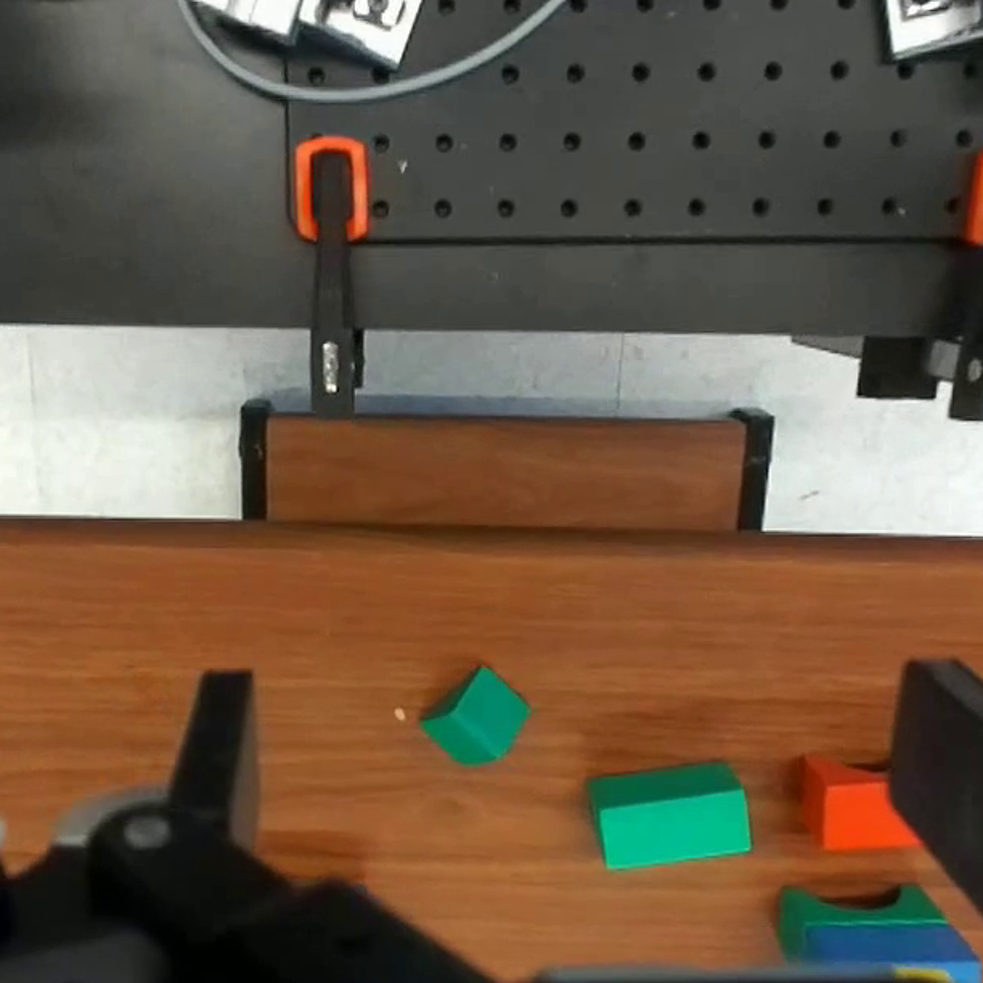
Prompt: Would you mind estimating how wide the small green triangular block located at (477,715) is?
Response: 1.5 inches

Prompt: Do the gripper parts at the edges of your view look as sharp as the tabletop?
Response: No, they're blurrier.

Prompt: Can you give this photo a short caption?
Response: Colourful blocks on a wood-grained table

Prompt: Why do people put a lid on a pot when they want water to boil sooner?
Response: The lid traps heat and steam, so the water warms up faster.

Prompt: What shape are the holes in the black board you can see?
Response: Round

